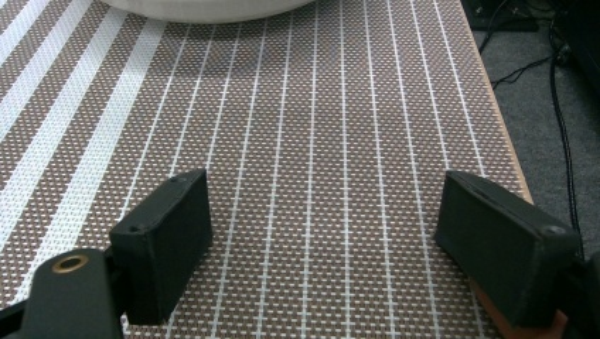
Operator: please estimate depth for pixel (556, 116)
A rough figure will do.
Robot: roughly 0.97 m
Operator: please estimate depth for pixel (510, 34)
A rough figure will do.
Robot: roughly 1.16 m
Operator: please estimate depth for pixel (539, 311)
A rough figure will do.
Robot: roughly 0.06 m
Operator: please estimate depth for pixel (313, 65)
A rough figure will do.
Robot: roughly 0.14 m
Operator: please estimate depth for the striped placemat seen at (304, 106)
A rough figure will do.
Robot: roughly 0.13 m
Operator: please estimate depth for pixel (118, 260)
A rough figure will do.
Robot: roughly 0.06 m
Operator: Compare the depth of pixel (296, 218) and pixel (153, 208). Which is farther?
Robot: pixel (296, 218)
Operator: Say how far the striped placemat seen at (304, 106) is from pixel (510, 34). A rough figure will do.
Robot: roughly 1.40 m
